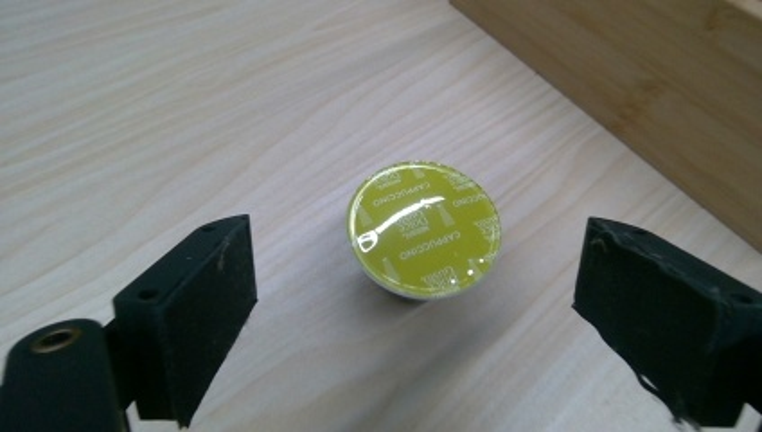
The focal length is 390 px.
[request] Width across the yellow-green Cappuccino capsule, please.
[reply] 5.2 centimetres
